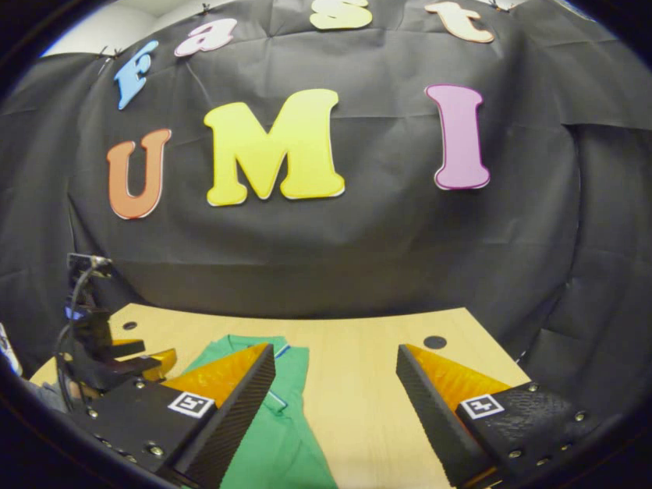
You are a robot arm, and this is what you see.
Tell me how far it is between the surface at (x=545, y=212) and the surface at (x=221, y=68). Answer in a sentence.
Going straight from the surface at (x=545, y=212) to the surface at (x=221, y=68) covers 107.5 centimetres.

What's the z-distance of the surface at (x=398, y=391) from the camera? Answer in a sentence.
Seen from the camera, the surface at (x=398, y=391) lies at a depth of 36.2 centimetres.

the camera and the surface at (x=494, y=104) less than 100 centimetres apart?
yes

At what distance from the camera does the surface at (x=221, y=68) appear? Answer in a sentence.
In camera coordinates, the surface at (x=221, y=68) has a depth of 51.9 centimetres.

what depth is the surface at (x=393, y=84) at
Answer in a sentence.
The range from the camera to the surface at (x=393, y=84) is 50.6 centimetres.

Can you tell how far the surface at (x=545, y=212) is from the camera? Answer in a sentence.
The depth of the surface at (x=545, y=212) is 51.3 centimetres.

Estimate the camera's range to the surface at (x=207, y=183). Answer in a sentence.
The surface at (x=207, y=183) has a depth from the camera of 59.4 centimetres.

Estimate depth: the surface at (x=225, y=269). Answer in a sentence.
The range from the camera to the surface at (x=225, y=269) is 63.5 centimetres.

